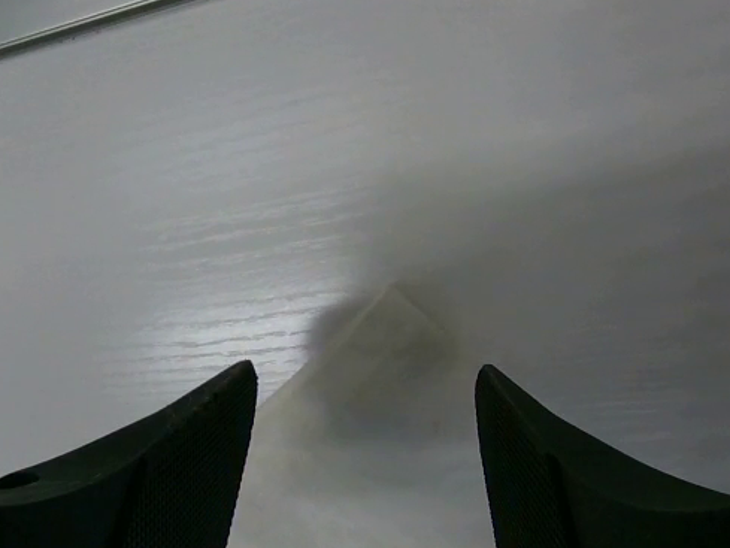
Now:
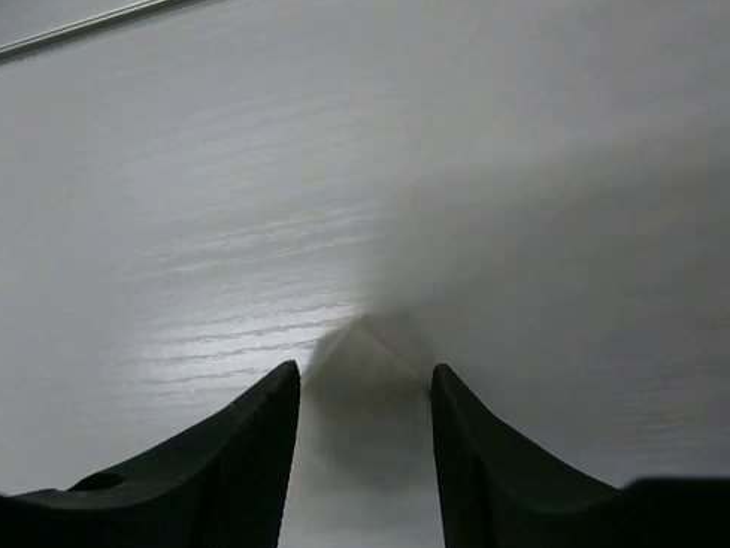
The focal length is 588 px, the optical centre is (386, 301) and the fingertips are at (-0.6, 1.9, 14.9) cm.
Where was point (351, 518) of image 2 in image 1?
[374, 470]
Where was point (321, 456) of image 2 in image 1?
[340, 413]
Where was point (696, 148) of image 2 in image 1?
[704, 133]
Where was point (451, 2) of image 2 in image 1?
out of view
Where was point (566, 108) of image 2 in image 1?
[579, 94]
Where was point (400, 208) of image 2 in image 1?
[407, 187]
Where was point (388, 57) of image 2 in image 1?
[398, 48]
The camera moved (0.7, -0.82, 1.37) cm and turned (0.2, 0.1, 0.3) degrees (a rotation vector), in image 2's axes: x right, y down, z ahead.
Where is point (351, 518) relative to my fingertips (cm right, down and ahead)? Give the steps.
Match in image 1: (374, 470)
Lens distortion: small
Corrected for the turn = (374, 470) rotated by (-0.2, -0.1, -0.3) degrees = (374, 472)
Shift in y = 472 - 518 = -46 px
Pixels from centre = 472 - 301 = 171 px
Depth = (focal length · move down - pixels from centre · move ahead) / shift = (588 · (-0.82) - 171 · 1.37) / (-46) = (-482.16 - 234.27) / (-46) = -716.43 / (-46) = 15.6 cm
Right of the camera = (x - centre x) · depth / focal length = (351 - 386) · 15.6 / 588 = -0.9 cm
Down from the camera = (y - centre y) · depth / focal length = (518 - 301) · 15.6 / 588 = 5.8 cm
From the fingertips = (right, down, depth) - fingertips = (-0.9, 5.8, 15.6) - (-0.6, 1.9, 14.9) = (-0.3, 3.9, 0.7) cm
Between the fingers? no
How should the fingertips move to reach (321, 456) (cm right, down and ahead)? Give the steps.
Match in image 1: (340, 413)
Lens distortion: small
Corrected for the turn = (340, 413) rotated by (-0.2, -0.1, -0.3) degrees = (340, 415)
Shift in y = 415 - 456 = -41 px
Pixels from centre = 415 - 301 = 114 px
Depth = (focal length · move down - pixels from centre · move ahead) / shift = (588 · (-0.82) - 114 · 1.37) / (-41) = (-482.16 - 156.18) / (-41) = -638.34 / (-41) = 15.6 cm
Right of the camera = (x - centre x) · depth / focal length = (321 - 386) · 15.6 / 588 = -1.7 cm
Down from the camera = (y - centre y) · depth / focal length = (456 - 301) · 15.6 / 588 = 4.1 cm
From the fingertips = (right, down, depth) - fingertips = (-1.7, 4.1, 15.6) - (-0.6, 1.9, 14.9) = (-1.1, 2.2, 0.7) cm
Between the fingers? no
